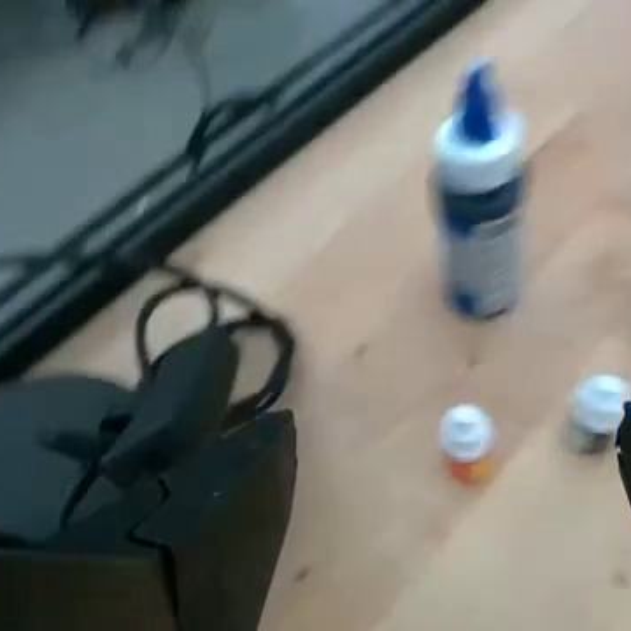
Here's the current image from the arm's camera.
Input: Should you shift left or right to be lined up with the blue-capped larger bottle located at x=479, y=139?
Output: Right
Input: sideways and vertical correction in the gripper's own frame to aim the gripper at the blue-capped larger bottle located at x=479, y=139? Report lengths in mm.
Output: Right: 15 mm, up: 48 mm
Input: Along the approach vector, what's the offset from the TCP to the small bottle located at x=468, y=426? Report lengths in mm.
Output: 79 mm
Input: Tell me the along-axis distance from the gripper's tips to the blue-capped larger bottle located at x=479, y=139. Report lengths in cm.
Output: 10.0 cm
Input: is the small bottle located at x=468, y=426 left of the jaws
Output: No
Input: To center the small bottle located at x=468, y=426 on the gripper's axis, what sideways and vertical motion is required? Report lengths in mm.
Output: Right: 13 mm, down: 48 mm
